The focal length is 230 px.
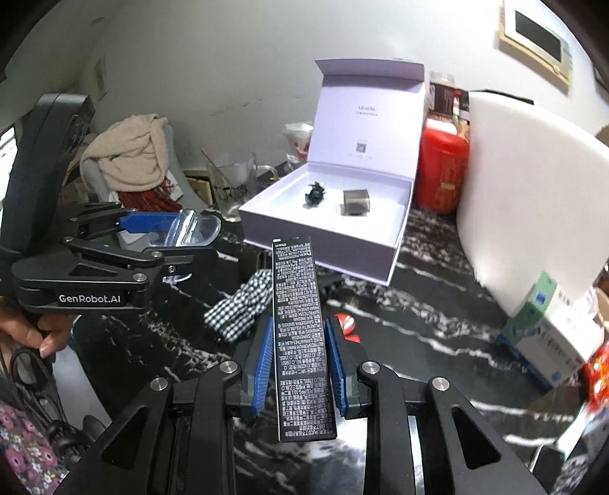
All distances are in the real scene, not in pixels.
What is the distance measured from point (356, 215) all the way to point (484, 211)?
21.7cm

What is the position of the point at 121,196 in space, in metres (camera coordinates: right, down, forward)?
(-0.691, -0.244, 0.686)

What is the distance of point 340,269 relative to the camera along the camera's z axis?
30.0 centimetres

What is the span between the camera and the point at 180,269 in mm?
131

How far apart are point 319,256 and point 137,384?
27.6 centimetres

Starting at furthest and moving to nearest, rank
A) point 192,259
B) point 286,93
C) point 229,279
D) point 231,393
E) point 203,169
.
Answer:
point 203,169
point 286,93
point 229,279
point 192,259
point 231,393

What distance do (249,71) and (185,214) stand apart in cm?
75.6

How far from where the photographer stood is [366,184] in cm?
43.3

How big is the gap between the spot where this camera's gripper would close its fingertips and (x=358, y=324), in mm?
130

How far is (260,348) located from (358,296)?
199 mm

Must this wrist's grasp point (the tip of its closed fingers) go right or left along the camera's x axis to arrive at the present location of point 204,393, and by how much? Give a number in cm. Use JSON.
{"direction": "left", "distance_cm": 3.1}

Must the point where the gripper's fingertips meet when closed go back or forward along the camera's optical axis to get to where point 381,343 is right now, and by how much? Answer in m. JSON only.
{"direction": "forward", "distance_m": 0.089}

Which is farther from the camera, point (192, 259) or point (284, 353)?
point (192, 259)

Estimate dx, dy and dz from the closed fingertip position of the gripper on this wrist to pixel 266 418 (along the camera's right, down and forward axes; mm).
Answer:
(-30, 101, 39)

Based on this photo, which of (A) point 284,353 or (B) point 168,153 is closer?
(A) point 284,353

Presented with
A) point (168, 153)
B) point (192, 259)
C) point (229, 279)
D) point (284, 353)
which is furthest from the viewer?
point (168, 153)

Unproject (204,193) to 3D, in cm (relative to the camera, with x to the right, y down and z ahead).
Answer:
(-46.8, -32.4, 104.7)

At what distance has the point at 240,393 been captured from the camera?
2.59 inches

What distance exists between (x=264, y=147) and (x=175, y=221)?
725mm

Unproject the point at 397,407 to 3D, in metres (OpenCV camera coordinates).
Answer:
(0.028, 0.042, 0.053)

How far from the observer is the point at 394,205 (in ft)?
1.372

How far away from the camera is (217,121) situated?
0.794 meters

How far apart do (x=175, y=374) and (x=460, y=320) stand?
12.78 inches

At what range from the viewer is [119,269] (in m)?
0.089

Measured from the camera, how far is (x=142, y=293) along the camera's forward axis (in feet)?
0.299

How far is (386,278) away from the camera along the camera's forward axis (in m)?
0.272

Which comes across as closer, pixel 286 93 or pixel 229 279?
pixel 229 279
